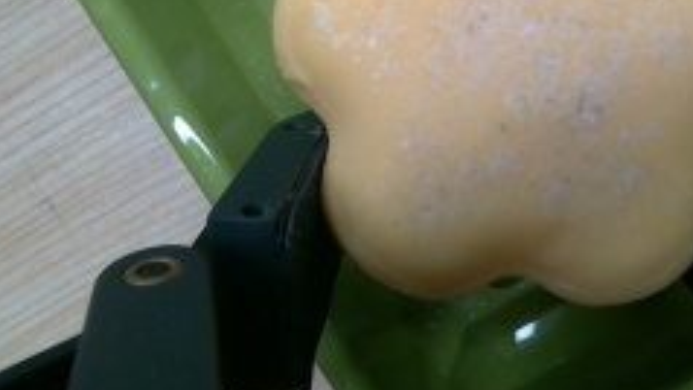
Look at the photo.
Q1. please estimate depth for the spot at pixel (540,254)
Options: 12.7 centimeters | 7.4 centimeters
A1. 7.4 centimeters

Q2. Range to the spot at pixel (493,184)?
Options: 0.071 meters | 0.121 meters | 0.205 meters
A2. 0.071 meters

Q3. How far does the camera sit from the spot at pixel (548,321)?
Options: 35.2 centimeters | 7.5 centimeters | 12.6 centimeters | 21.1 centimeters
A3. 12.6 centimeters

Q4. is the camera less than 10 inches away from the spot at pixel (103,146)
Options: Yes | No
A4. Yes

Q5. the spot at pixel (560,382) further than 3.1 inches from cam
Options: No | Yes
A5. Yes

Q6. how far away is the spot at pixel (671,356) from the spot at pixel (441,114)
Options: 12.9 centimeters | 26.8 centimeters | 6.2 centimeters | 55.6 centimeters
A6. 6.2 centimeters

